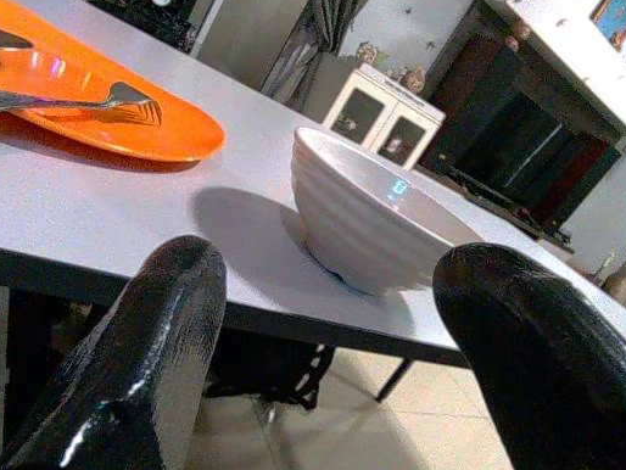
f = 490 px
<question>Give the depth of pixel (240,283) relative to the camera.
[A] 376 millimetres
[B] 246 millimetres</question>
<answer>B</answer>
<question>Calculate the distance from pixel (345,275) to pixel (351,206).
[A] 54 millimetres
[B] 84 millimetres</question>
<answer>A</answer>
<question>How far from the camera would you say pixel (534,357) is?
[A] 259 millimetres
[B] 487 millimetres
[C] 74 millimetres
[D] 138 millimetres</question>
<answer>C</answer>
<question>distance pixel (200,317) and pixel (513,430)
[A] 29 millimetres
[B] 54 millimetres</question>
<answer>B</answer>
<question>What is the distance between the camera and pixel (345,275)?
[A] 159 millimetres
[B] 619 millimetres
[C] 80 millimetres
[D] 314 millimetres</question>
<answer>D</answer>
